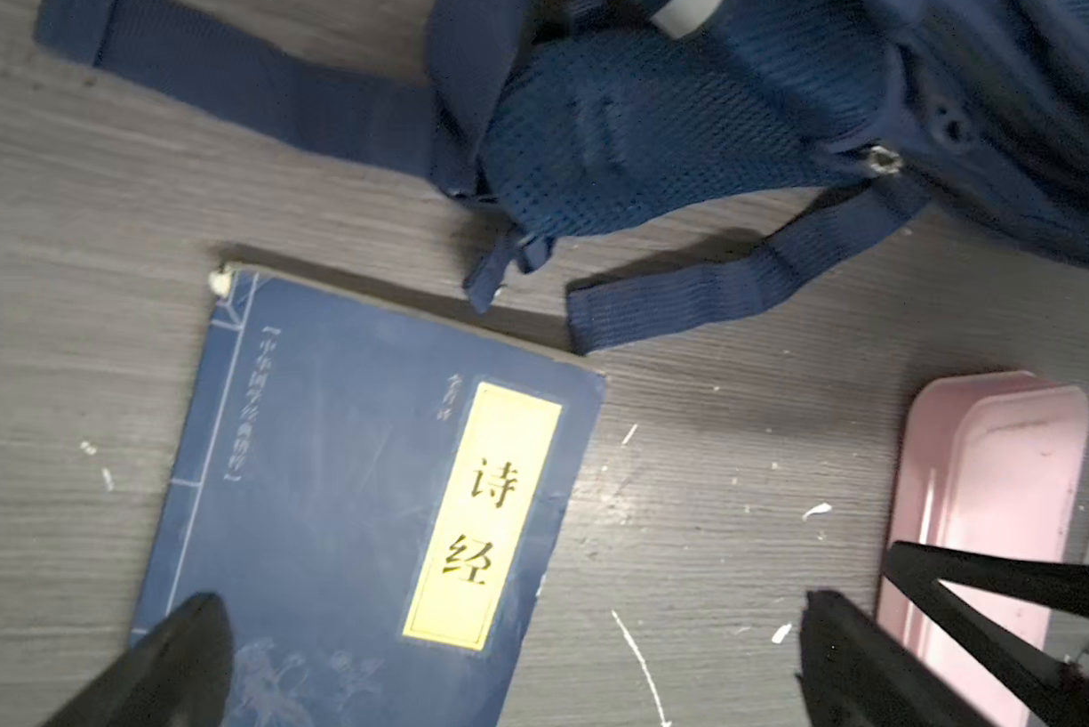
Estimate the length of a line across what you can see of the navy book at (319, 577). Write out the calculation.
Real span: about 12.7 cm
Opposite edges: (155, 531), (525, 636)
Apparent span = sqrt((525 - 155)^2 + (636 - 531)^2) = 385 px
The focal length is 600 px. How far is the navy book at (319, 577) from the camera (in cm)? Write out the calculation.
Depth = focal length * real span / apparent span = 600 * 12.7 / 385 = 19.8 cm
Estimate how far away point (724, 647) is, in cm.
27.0
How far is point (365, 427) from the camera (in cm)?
19.1
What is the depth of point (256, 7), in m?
0.17
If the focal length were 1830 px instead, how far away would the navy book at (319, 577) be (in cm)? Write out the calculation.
Depth = focal length * real span / apparent span = 1830 * 12.7 / 385 = 60.4 cm
